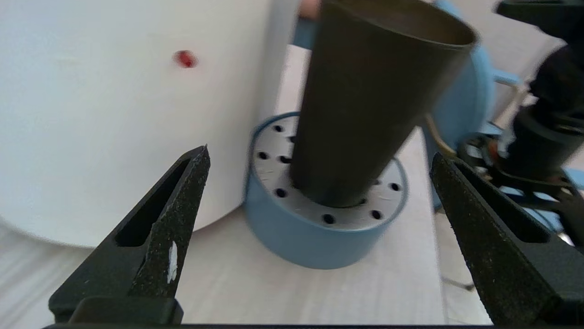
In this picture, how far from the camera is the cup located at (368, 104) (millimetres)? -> About 138 millimetres.
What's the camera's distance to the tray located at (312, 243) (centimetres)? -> About 19.8 centimetres.
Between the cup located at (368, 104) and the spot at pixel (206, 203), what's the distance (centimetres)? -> About 11.4 centimetres.
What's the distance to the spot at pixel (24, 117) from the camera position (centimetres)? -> About 11.9 centimetres.
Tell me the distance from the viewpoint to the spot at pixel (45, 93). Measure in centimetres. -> About 11.2 centimetres.
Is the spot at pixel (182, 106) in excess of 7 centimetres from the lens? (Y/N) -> Y.
